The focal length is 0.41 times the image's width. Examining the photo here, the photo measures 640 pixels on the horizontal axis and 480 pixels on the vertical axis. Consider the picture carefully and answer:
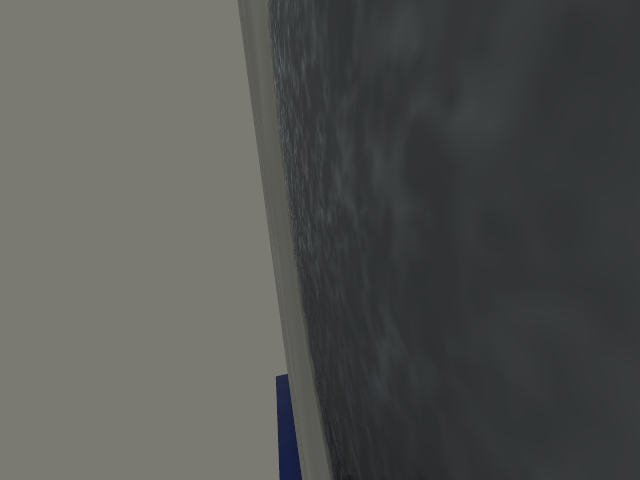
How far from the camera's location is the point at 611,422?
0.302ft

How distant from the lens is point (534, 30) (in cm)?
10.0

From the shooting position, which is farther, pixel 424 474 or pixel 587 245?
pixel 424 474

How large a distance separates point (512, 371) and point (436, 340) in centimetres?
6.2

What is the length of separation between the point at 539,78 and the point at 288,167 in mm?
956

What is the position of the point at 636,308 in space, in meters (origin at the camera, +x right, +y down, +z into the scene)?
(0.092, 0.020, 0.082)

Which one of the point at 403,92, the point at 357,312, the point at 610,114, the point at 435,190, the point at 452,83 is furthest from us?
the point at 357,312

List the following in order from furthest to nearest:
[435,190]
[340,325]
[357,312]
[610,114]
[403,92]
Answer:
[340,325], [357,312], [403,92], [435,190], [610,114]

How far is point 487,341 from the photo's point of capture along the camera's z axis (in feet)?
0.469

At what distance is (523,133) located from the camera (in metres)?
0.109

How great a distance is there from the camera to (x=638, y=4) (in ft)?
0.239

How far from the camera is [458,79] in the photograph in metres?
0.139

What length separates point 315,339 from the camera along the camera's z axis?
89.6 centimetres

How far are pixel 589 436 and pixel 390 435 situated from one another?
255 millimetres

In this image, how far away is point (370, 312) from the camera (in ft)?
1.050

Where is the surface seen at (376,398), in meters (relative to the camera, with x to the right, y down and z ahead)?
(0.069, 0.193, 0.341)

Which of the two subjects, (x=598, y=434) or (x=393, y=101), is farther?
(x=393, y=101)

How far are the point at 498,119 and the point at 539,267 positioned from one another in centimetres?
6.3

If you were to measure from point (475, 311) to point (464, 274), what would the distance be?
0.065 ft

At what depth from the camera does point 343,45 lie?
0.956 feet

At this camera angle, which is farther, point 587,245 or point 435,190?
point 435,190

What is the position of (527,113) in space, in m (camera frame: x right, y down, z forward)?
(0.078, -0.048, 0.106)

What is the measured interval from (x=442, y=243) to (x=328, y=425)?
893mm
